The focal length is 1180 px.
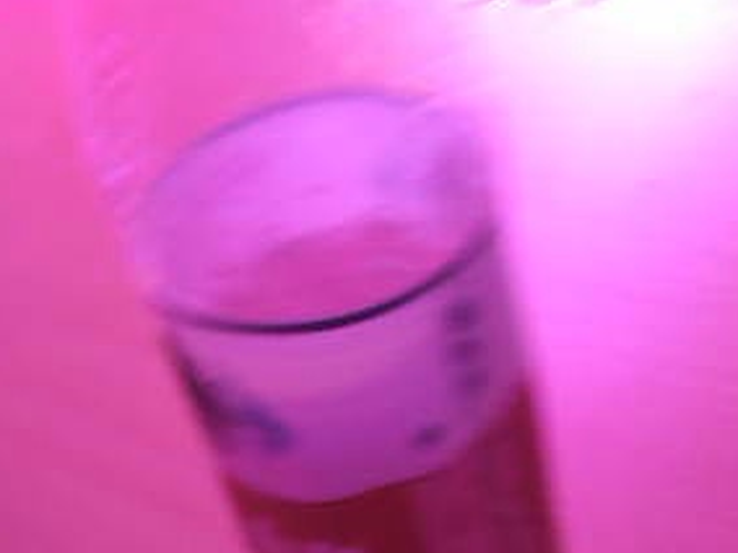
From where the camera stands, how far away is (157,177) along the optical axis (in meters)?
0.169

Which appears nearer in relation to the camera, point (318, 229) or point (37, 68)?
point (318, 229)

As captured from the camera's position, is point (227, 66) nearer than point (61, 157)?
Yes

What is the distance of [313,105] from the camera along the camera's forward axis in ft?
0.536

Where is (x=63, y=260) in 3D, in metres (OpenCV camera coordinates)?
(-0.110, -0.005, 0.420)

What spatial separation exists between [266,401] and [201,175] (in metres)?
0.037

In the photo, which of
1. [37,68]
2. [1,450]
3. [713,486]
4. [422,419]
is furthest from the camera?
[37,68]

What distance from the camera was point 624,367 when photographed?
332 millimetres

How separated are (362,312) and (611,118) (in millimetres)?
277

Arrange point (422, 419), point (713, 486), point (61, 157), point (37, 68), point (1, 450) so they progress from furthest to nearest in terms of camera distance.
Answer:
1. point (37, 68)
2. point (61, 157)
3. point (1, 450)
4. point (713, 486)
5. point (422, 419)

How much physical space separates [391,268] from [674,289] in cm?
20.1

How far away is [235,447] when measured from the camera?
0.194 metres

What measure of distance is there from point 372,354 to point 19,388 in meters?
0.225

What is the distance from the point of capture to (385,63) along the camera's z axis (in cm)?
16.5

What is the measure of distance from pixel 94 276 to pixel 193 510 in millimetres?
121

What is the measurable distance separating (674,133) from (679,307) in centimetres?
8.9

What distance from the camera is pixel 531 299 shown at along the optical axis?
0.359 m

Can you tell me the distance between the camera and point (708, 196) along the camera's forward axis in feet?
1.254

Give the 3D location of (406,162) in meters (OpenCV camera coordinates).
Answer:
(0.005, -0.016, 0.167)

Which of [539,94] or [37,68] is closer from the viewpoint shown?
[539,94]

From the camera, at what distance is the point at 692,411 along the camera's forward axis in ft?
1.035

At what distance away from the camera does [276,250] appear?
169mm

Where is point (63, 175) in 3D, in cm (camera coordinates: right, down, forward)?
(-12.3, -4.1, 46.6)
